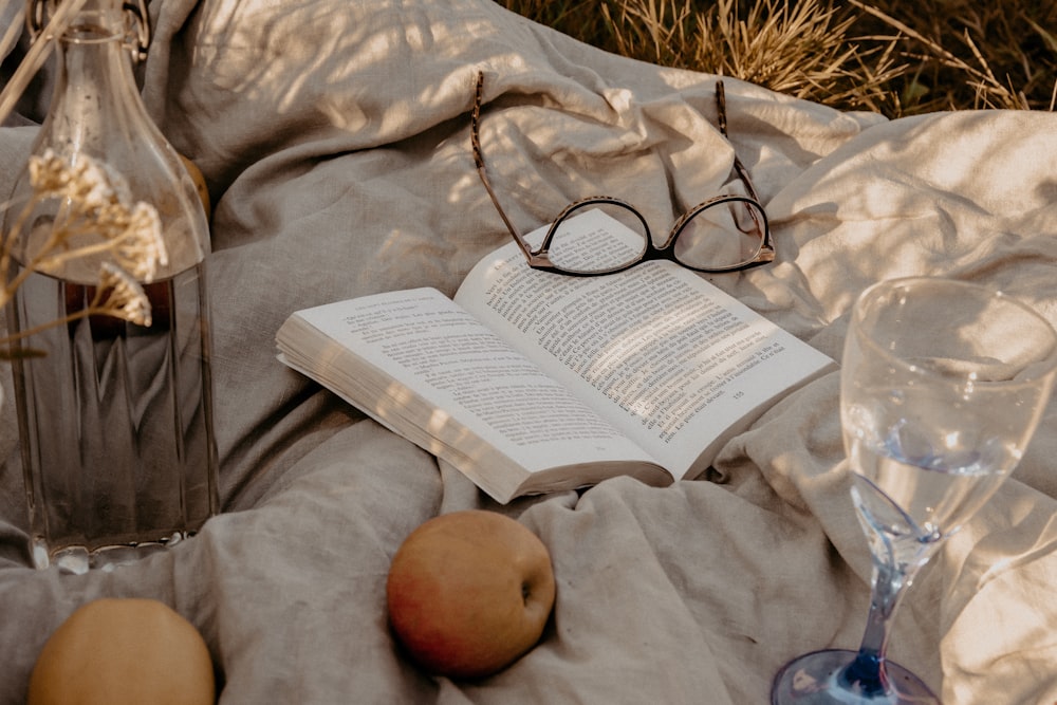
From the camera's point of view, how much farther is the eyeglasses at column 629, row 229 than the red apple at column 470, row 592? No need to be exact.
about 280mm
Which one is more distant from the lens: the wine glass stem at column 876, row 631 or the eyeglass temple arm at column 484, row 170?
the eyeglass temple arm
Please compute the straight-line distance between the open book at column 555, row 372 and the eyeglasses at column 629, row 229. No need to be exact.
about 137mm
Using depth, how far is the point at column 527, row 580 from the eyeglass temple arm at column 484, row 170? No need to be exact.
about 308mm
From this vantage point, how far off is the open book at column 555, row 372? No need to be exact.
about 882mm
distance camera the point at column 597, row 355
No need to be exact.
about 886mm
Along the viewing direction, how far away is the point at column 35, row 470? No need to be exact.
about 768mm
